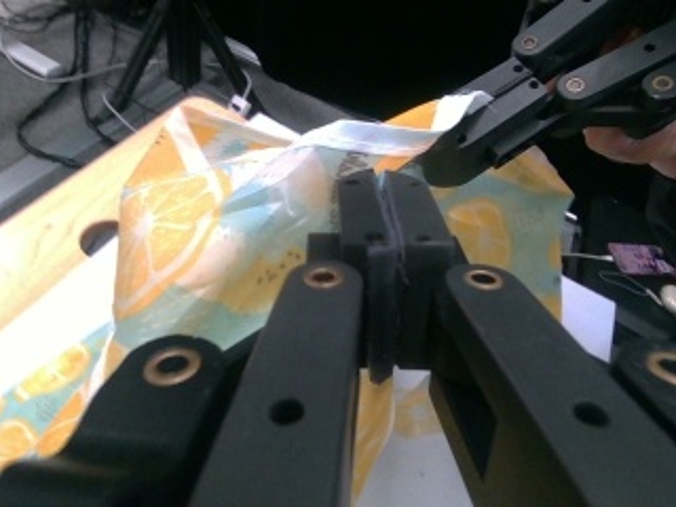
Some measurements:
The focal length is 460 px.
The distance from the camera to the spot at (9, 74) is 146 centimetres.
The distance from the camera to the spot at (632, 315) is 86 centimetres.
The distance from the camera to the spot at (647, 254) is 99 centimetres.
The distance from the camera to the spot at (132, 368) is 6 centimetres.
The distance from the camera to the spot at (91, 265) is 41 centimetres.
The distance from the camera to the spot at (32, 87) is 145 centimetres.
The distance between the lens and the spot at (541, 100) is 15 centimetres.
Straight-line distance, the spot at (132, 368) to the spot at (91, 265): 40 centimetres.
